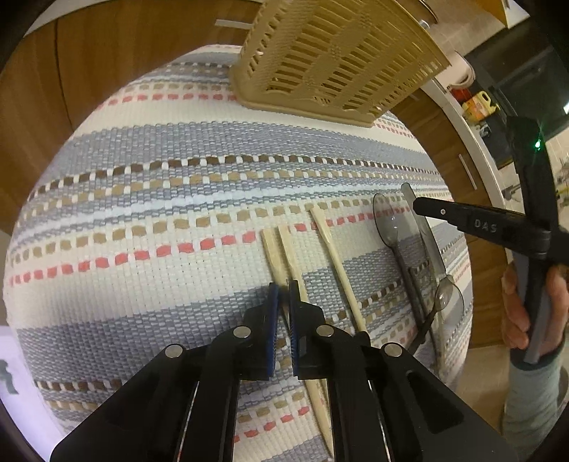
Find the beige slotted utensil basket. Give the pixel, then the depth in m. Answer NOT_FOUND if you can't see it.
<334, 60>, 0.128m
Does the photo show a striped woven mat? (yes/no)
yes
Length of the straight line joining the grey knife at <423, 231> and pixel <125, 233>, in m? Digits only. Answer NOT_FOUND if you can't see it.
0.298
I need to know: is the grey spoon at <385, 222> nearer the camera than pixel <172, 312> is? (yes/no)
Answer NOT_FOUND if you can't see it.
no
